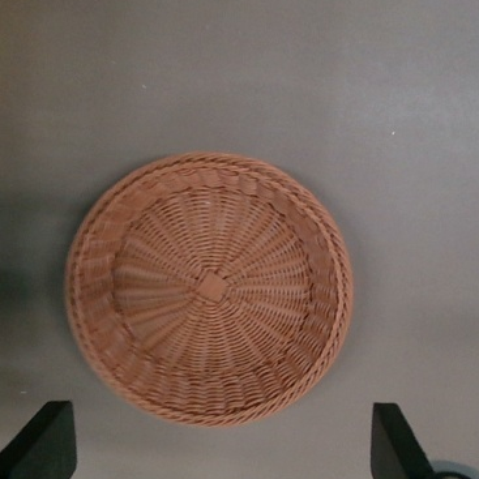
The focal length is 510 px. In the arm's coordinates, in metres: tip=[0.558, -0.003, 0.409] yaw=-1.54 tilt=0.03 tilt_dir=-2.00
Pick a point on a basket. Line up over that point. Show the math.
Basket: pixel (209, 290)
Going straight down, the gripper lands at: (242, 233)
Gap right in the image: about -0.037 m
Gap up in the image: about -0.064 m
Image right, in the arm's axes = (cos(yaw), sin(yaw)) = (cos(-1.54), sin(-1.54)) = (0.031, -1.000)
Image up, in the arm's axes = (-sin(yaw), cos(yaw)) = (1.000, 0.031)
Move = gap right * image right + gap up * image up = -0.037 * (0.031, -1.000) + (-0.064) * (1.000, 0.031) = (-0.065, 0.035) m
New position = tip + move = (0.558, -0.003) + (-0.065, 0.035) = (0.493, 0.032) m
Distance to move = sqrt((-0.065)^2 + 0.035^2) = 0.074 m
Lined up to begin with (within 0.02 m)? 0.074 >= 0.02, so no
